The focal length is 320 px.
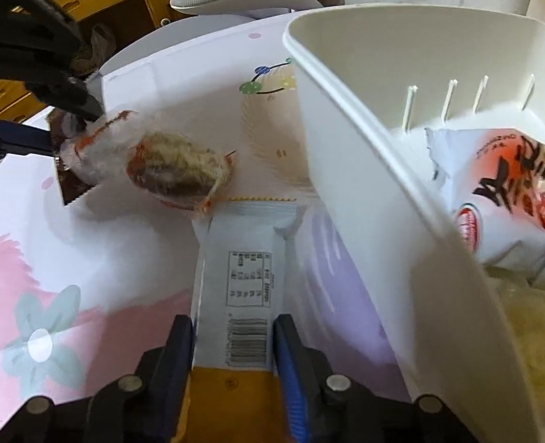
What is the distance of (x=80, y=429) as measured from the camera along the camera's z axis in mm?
53

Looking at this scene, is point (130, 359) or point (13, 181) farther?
point (13, 181)

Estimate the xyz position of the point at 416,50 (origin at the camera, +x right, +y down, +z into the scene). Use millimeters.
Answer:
(77, -88, 133)

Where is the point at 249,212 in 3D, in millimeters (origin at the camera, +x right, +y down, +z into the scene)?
(-11, -4, 148)

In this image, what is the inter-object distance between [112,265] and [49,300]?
5.1cm

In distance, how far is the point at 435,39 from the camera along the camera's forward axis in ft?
0.426

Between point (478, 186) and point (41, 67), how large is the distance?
0.627ft

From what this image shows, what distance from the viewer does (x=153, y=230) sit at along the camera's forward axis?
16.9 centimetres

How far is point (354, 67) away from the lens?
13.0cm

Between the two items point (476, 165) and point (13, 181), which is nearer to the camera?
point (476, 165)

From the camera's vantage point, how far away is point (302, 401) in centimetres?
7.2

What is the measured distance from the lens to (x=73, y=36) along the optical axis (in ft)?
0.304

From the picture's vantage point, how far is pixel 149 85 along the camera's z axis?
24.7cm

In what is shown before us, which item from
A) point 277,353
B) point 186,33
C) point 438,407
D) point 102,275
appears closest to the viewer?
point 438,407

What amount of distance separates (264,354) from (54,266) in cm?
14.8

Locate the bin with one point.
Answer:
(360,176)

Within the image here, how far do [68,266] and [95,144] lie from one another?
0.081 metres

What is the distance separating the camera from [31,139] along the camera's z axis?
0.130 m
